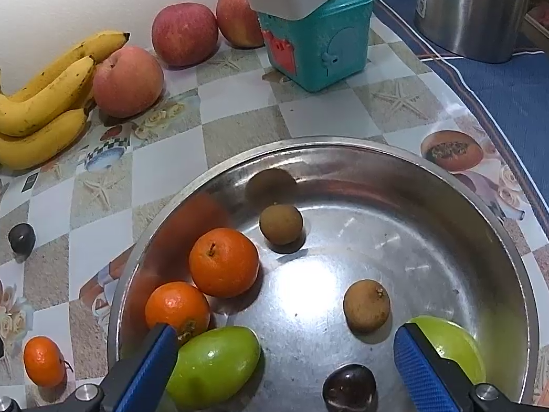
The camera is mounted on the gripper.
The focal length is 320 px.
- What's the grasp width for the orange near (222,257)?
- 1.5 in
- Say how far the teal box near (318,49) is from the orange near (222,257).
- 6.8 in
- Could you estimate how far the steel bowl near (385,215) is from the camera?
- 7.8 in
